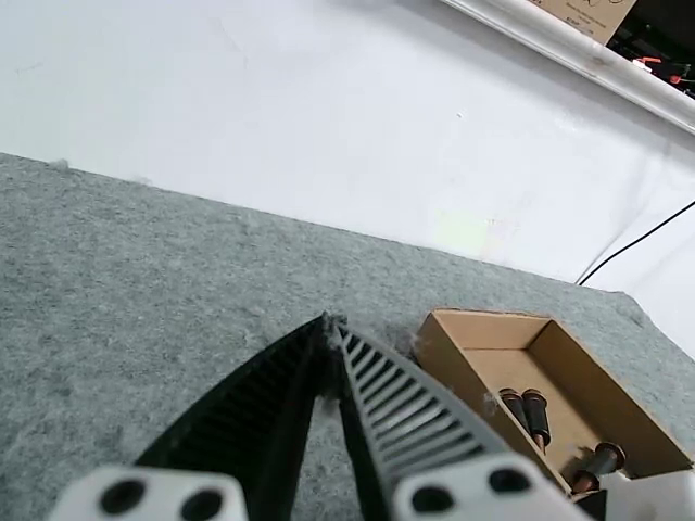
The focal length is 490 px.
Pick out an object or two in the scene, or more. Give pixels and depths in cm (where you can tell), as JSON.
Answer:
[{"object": "white wall", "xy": [327, 130], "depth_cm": 47.0}, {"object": "cardboard box", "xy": [456, 342]}]

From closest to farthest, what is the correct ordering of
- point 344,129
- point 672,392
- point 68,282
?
point 68,282 → point 344,129 → point 672,392

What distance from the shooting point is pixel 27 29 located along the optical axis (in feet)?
1.171

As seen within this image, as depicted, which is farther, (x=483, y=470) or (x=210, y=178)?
(x=210, y=178)

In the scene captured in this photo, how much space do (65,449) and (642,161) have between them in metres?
0.674

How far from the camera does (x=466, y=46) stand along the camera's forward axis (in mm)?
466

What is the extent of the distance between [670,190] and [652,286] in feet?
0.586

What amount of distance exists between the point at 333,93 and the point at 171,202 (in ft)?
0.580

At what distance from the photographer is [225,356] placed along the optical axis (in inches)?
11.89

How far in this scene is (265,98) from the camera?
17.13 inches

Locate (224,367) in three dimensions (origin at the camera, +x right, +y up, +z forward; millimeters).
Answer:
(-74, -63, 295)

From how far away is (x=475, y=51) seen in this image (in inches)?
18.57

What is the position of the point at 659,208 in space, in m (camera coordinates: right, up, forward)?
(0.432, 0.074, 0.680)

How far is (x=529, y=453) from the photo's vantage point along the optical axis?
0.923ft

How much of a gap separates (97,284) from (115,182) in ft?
0.473

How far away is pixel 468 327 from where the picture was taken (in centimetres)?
40.4

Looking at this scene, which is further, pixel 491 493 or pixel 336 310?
pixel 336 310

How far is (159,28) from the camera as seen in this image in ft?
1.253
